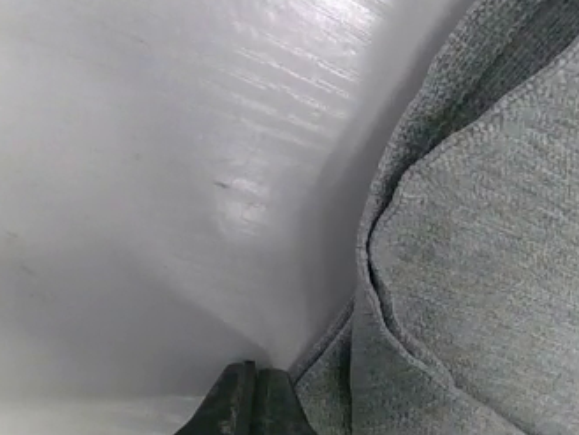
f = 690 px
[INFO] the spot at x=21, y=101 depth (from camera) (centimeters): 11.2
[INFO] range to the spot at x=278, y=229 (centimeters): 13.4
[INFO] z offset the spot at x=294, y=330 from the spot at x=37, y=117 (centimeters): 3.1
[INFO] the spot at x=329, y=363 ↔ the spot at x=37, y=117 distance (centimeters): 7.7
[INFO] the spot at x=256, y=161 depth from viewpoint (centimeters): 12.7
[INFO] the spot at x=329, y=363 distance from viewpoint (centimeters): 14.8
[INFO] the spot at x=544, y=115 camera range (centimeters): 13.6
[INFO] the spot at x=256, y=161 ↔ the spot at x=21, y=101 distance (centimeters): 4.0
